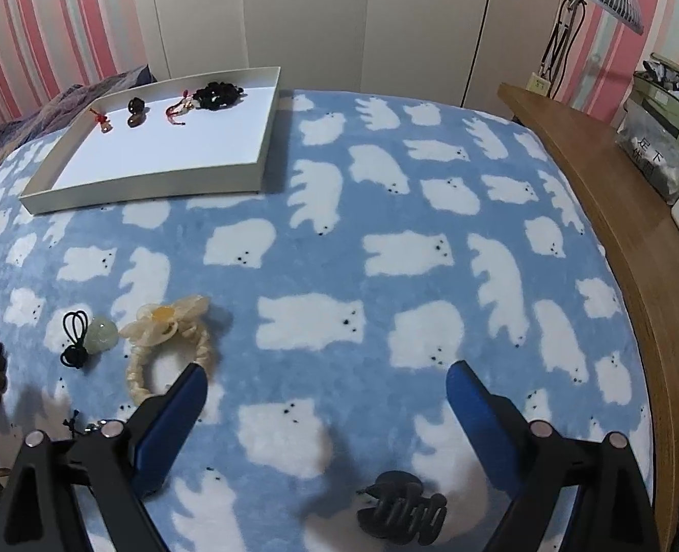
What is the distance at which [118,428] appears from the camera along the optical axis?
0.201 ft

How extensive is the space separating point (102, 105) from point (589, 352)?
72.5 centimetres

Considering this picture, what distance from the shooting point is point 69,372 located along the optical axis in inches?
6.80

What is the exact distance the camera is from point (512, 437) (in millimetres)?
67

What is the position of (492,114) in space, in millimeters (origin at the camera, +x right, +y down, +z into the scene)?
(627, -650, 1039)

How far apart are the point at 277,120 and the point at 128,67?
1763mm

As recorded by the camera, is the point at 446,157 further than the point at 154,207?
Yes

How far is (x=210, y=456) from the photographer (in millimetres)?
162

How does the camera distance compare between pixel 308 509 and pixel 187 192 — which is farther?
pixel 187 192

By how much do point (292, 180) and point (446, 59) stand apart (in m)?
0.987

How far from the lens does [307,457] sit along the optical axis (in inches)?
6.63

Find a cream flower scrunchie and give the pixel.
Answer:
[165, 342]

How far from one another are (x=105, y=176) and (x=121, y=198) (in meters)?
0.075

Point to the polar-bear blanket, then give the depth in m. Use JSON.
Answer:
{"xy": [375, 195], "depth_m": 0.281}

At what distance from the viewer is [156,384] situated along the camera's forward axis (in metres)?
0.182

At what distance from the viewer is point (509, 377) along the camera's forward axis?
0.653 feet

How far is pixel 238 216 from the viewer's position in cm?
26.3

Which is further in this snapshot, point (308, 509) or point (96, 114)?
point (96, 114)

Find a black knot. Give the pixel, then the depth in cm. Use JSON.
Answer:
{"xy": [74, 356], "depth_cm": 16.7}

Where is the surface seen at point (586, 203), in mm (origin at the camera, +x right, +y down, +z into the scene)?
(352, -101, 335)
